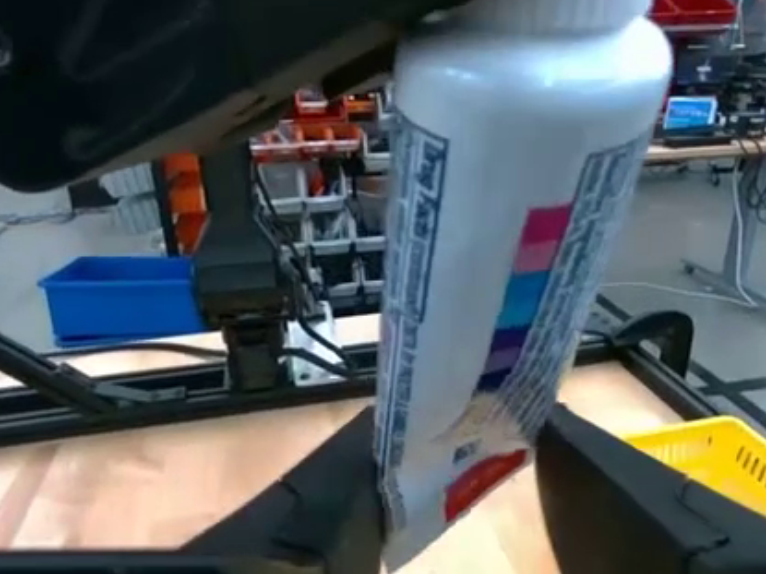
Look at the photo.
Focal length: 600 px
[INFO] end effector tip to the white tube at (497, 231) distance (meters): 0.059
